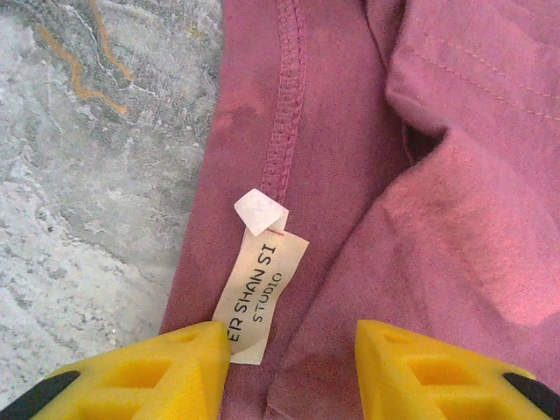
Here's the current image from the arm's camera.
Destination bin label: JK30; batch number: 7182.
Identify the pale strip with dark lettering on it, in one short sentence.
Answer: It is a clothing label with printed text.
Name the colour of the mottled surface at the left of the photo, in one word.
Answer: Grey
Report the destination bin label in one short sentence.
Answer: The destination bin label is JK30.
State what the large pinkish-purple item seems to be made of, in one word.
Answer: Fabric
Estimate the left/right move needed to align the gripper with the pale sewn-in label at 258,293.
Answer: left 0.8 cm
